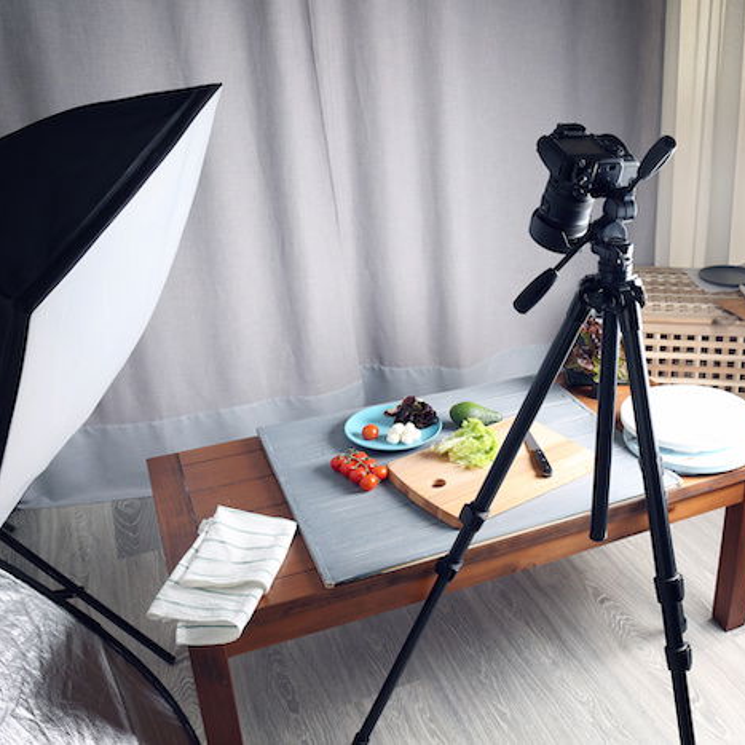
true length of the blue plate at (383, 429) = 0.19 m
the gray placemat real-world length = 0.65 m
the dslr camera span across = 0.12 m
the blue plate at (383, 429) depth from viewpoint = 2.10 m
